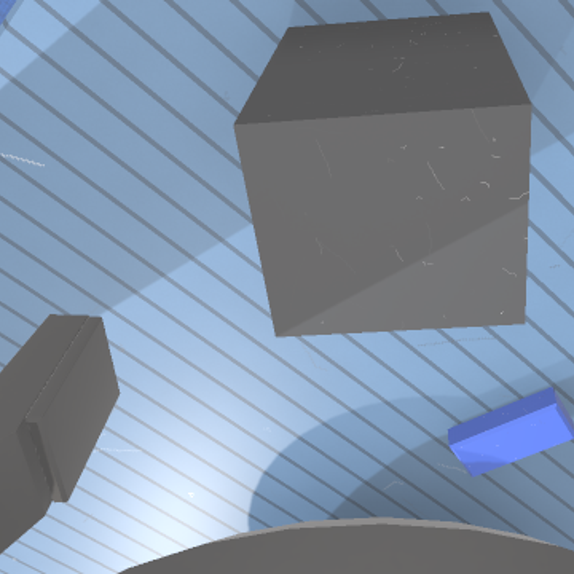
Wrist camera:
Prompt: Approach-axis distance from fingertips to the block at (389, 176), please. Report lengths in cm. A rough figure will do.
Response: Roughly 5 centimeters.

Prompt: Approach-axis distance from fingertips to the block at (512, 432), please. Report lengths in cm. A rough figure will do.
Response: Roughly 12 centimeters.

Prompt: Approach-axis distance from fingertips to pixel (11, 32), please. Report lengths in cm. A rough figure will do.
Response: Roughly 13 centimeters.

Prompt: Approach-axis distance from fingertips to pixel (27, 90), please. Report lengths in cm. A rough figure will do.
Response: Roughly 13 centimeters.

